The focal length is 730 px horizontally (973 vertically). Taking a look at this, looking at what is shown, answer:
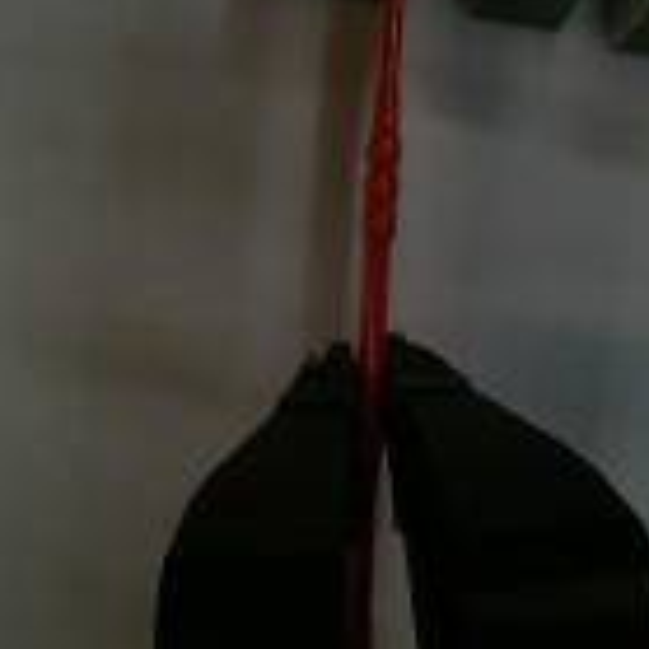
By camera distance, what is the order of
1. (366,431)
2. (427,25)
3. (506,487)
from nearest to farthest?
(506,487), (366,431), (427,25)

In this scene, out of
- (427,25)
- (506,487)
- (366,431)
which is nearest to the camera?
(506,487)

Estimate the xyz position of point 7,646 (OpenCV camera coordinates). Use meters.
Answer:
(-0.078, 0.059, 0.184)

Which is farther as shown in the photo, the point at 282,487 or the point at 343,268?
the point at 343,268

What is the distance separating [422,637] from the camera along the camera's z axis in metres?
0.110

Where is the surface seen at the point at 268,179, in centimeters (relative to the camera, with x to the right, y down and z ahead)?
(-1.3, -2.5, 16.9)

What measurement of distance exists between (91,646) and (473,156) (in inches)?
4.98

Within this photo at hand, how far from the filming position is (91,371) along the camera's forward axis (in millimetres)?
177

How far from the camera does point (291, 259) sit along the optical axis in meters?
0.169

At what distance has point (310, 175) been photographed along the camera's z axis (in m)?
0.167

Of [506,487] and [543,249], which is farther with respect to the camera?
[543,249]

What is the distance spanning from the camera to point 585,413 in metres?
0.161

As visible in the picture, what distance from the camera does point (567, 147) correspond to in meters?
0.159

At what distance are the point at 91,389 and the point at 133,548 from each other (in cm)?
3.0

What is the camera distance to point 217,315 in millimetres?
172

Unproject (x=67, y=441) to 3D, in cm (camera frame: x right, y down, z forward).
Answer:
(-6.2, 2.1, 17.9)

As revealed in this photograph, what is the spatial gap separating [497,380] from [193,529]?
0.100 meters

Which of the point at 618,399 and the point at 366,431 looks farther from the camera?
the point at 618,399

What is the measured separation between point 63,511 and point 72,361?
0.027m

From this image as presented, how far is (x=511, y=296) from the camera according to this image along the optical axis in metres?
0.162

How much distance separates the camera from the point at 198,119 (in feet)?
0.558

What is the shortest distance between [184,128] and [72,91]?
29 millimetres

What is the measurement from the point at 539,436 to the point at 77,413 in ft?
0.403
